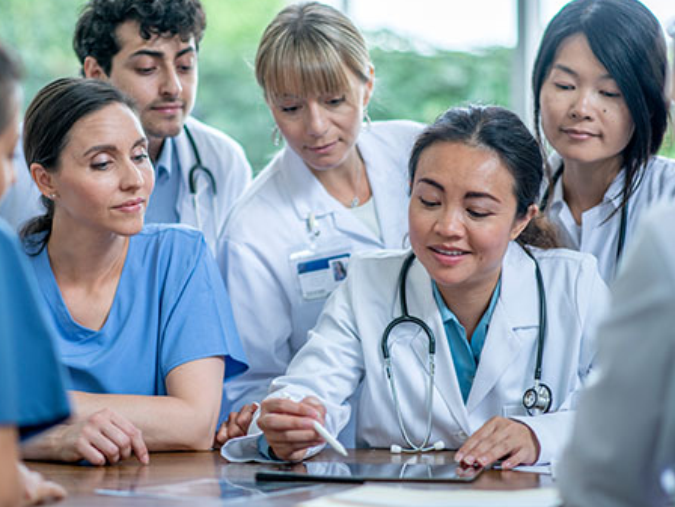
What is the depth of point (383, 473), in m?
1.602
